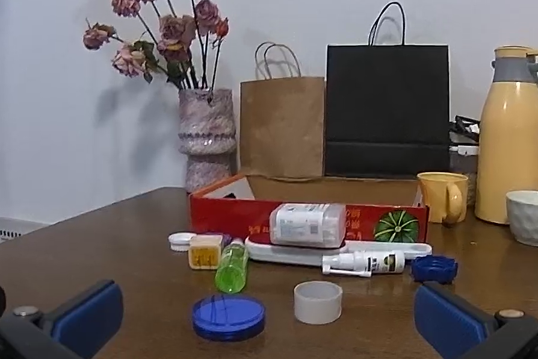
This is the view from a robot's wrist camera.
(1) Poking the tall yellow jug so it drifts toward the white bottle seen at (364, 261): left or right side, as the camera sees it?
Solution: Right
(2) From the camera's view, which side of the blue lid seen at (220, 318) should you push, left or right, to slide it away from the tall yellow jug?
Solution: Right
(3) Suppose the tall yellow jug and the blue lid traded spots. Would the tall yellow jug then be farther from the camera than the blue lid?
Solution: No
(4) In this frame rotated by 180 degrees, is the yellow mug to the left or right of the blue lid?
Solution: Left
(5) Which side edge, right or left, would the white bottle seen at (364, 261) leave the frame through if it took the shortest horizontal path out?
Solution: Right
